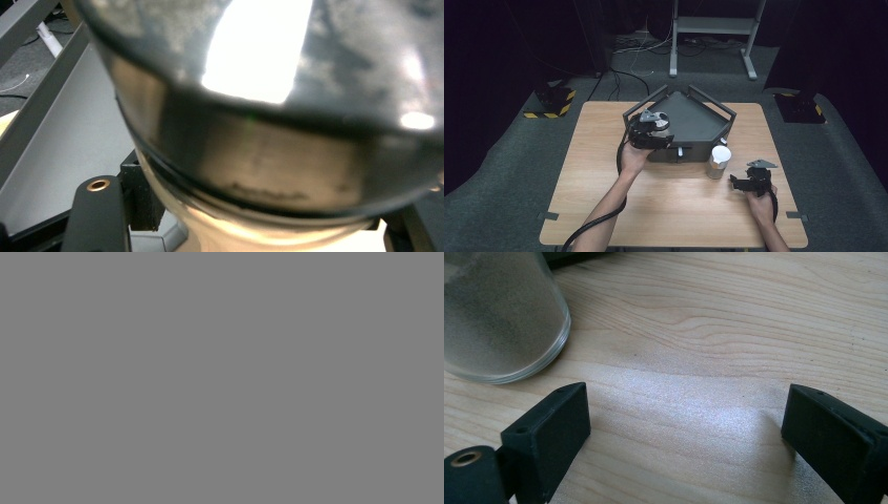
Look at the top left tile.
I'm trying to figure out if the surface at <37, 61> or the surface at <70, 232> is closer to the camera. Which?
Answer:
surface at <70, 232>
I'm trying to figure out if the surface at <111, 226> or the surface at <3, 73> is closer to the camera. Which?
Answer:
surface at <111, 226>
I'm trying to figure out if the surface at <27, 56> or the surface at <91, 239> is closer to the camera. Which?
Answer:
surface at <91, 239>
